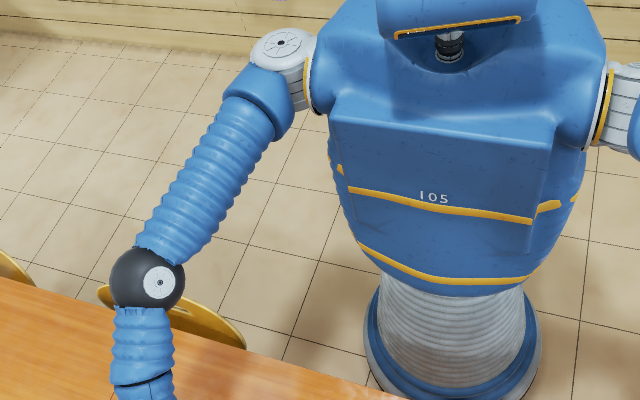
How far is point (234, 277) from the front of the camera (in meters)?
2.322

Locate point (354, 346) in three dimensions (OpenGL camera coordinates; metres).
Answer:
(0.129, -0.546, -2.059)

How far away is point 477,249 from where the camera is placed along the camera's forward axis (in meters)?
1.082

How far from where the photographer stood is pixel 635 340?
1.885 m

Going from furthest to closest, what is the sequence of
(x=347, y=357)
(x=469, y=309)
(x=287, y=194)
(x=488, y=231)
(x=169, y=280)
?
1. (x=287, y=194)
2. (x=347, y=357)
3. (x=469, y=309)
4. (x=488, y=231)
5. (x=169, y=280)

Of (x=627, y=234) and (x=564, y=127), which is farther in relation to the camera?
(x=627, y=234)

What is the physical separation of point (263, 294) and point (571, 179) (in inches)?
60.32

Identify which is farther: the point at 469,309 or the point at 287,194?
the point at 287,194

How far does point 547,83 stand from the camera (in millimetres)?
801

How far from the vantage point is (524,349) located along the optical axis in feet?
5.549

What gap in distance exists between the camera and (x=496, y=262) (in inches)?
43.56

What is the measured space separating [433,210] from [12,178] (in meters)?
2.636

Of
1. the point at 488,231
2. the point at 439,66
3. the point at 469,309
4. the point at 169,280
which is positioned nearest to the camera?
the point at 169,280

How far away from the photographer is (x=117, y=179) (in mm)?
2763

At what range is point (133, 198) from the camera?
2673mm

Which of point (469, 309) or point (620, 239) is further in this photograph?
point (620, 239)

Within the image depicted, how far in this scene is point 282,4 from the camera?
8.810 ft

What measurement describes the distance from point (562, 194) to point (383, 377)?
1088 millimetres

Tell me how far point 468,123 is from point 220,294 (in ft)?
5.448

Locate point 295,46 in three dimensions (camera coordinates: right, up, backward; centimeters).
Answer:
(-4.2, 26.4, -94.9)

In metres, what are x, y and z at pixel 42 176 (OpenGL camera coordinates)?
(-1.446, 0.122, -2.877)

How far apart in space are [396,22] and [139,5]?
2719 millimetres

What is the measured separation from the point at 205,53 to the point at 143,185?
3.057 ft
